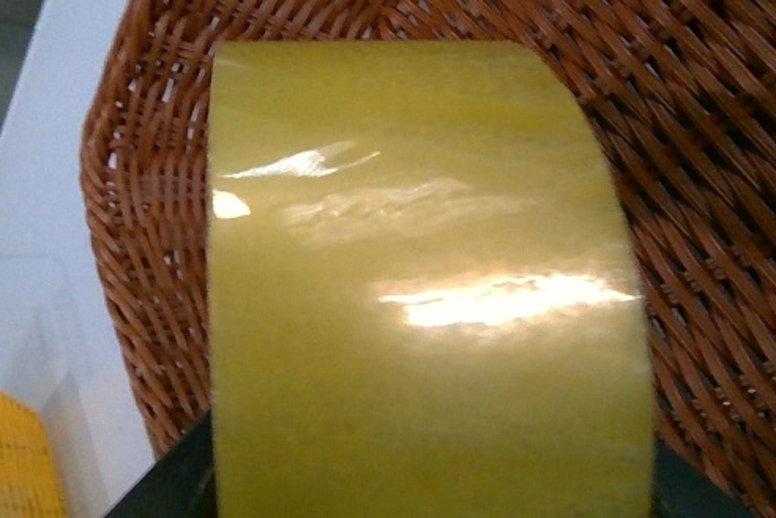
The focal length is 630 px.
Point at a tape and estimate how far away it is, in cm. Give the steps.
Location: (431, 378)
Edge pixels: (212, 333), (642, 333)
Apparent size = 642 - 212 = 430 px
Actual size ≈ 4.5 cm
Distance from the camera = focal length × actual size / apparent size = 630 × 4.5 / 430 = 6.6 cm
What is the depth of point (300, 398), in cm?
6.3
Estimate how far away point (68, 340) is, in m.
0.42
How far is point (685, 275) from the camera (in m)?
0.13
